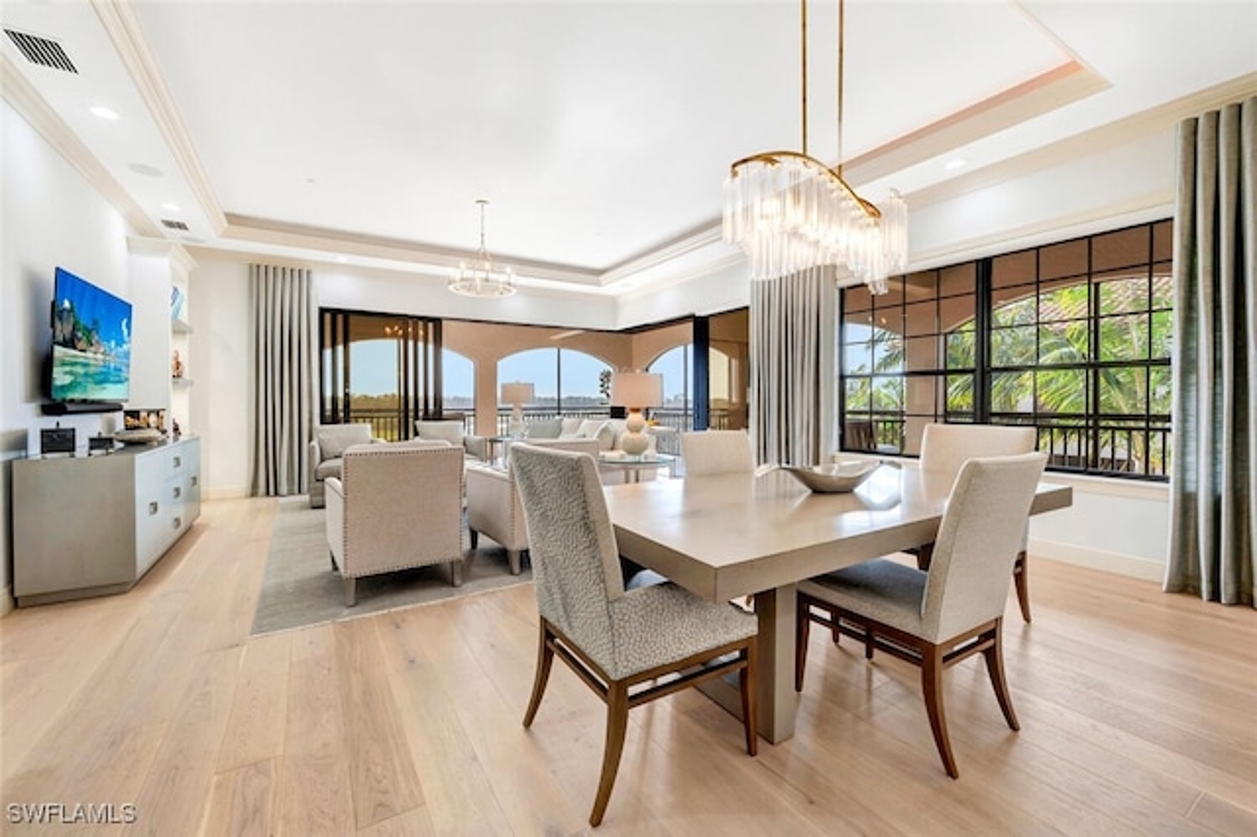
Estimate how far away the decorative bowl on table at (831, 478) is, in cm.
214.5
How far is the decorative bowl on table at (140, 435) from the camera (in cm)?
368.0
